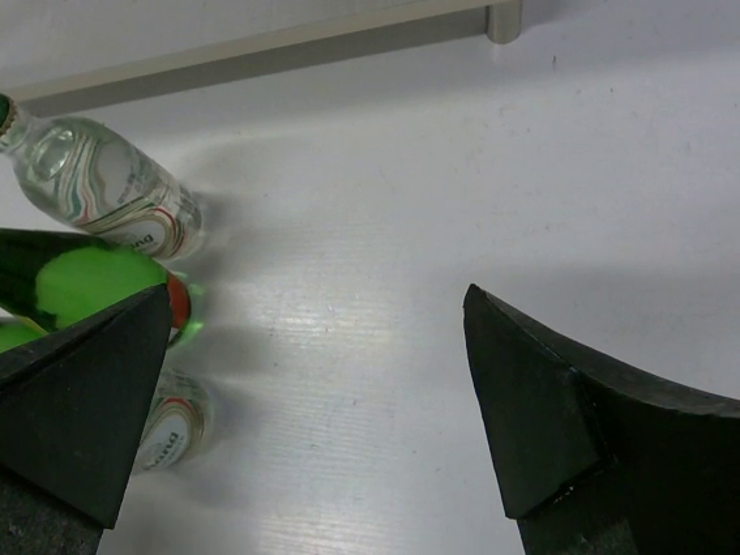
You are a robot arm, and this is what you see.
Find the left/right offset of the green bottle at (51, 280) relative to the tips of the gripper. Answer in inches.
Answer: Left: 5.4 in
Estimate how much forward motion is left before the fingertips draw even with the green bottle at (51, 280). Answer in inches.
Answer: About 2.7 in
